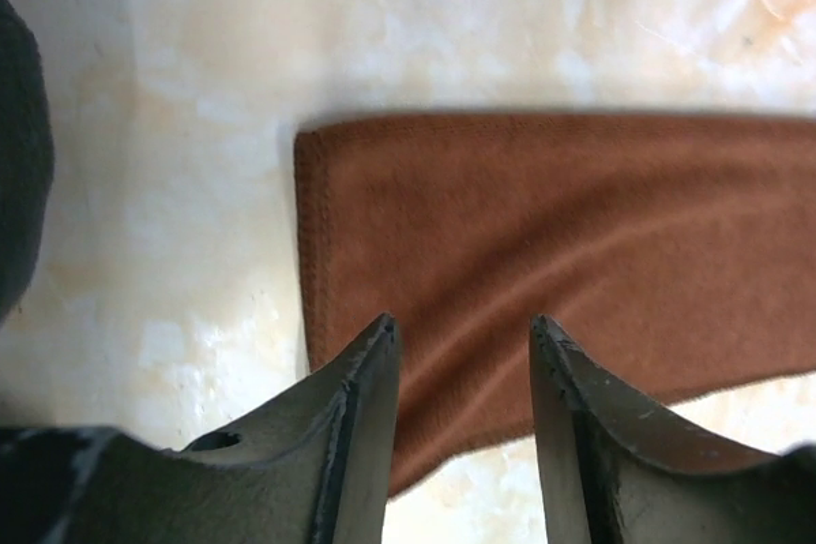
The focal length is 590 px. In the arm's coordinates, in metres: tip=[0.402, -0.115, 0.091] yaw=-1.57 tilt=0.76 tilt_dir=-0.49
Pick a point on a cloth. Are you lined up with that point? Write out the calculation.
Cloth: pixel (744, 250)
Spot straight below the gripper: (380, 266)
Error right in the picture ≈ 0.191 m
Error up in the picture ≈ -0.009 m, ignoring height (the point only appears above the landing spot because of the viewpoint)
Picture right, in the arm's axes = (cos(yaw), sin(yaw)) = (cos(-1.57), sin(-1.57)) = (0.001, -1.000)
Picture up, in the arm's axes = (-sin(yaw), cos(yaw)) = (1.000, 0.001)
Move = error right * picture right + error up * picture up = 0.191 * (0.001, -1.000) + (-0.009) * (1.000, 0.001) = (-0.009, -0.191) m
Goal = tip + move = (0.402, -0.115) + (-0.009, -0.191) = (0.393, -0.306) m
Distance to move = sqrt((-0.009)^2 + (-0.191)^2) = 0.191 m
Lined up (within 0.02 m)? 0.191 >= 0.02, so no
